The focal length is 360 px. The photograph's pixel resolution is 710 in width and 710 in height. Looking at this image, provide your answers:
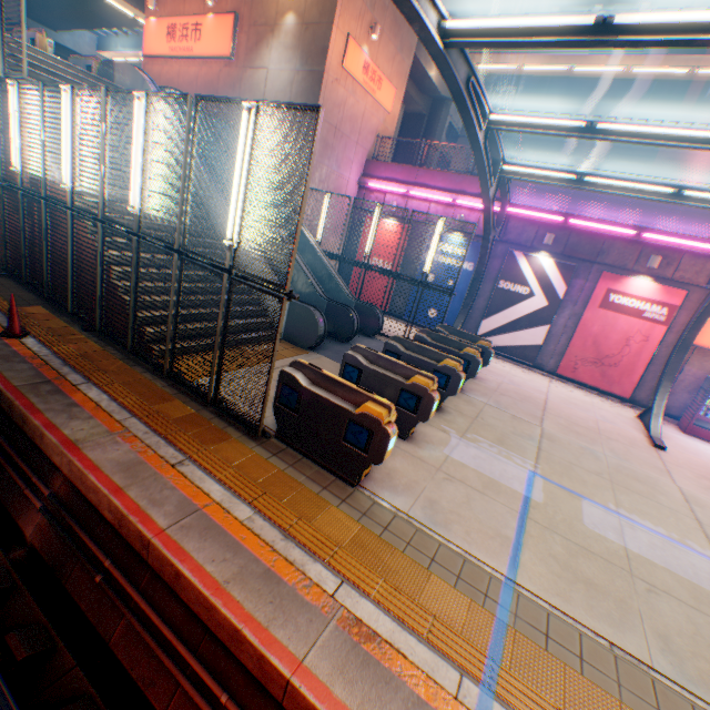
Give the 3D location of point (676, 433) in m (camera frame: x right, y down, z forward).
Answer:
(11.00, 2.68, 12.16)

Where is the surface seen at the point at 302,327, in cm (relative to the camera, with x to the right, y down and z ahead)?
(-156, -80, 1050)

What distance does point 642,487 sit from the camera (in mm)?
7762

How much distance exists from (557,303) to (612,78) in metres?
13.0

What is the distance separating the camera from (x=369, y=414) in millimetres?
5070

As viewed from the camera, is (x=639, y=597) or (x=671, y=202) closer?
(x=639, y=597)

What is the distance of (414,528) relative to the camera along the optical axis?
494 centimetres

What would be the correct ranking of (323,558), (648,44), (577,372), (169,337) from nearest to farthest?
(323,558) → (648,44) → (169,337) → (577,372)

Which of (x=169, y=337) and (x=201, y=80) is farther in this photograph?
(x=201, y=80)

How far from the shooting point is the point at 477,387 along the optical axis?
1137 cm

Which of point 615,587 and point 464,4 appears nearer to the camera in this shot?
point 615,587

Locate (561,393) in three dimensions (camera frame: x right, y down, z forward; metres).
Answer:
(7.73, 1.43, 13.27)

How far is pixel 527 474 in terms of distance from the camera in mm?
7051

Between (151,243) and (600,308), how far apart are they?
15.1 meters

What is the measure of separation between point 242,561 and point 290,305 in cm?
775

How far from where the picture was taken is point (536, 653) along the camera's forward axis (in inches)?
145

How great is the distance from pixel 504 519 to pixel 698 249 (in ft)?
40.1

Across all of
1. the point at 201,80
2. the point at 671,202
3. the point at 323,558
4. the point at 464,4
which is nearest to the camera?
the point at 323,558

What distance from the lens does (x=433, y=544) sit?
476cm

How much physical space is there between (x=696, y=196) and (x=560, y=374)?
293 inches

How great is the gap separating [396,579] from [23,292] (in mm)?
11455

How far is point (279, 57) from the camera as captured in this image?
14594 mm

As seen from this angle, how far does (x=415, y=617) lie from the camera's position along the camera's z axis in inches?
146
